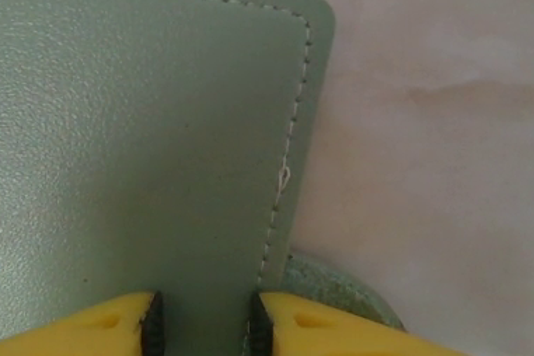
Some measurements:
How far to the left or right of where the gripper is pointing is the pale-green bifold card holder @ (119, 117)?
left 0.014 m
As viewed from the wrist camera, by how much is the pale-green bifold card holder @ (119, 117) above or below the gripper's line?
up 0.034 m
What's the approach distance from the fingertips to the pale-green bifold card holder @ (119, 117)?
roughly 0.009 m
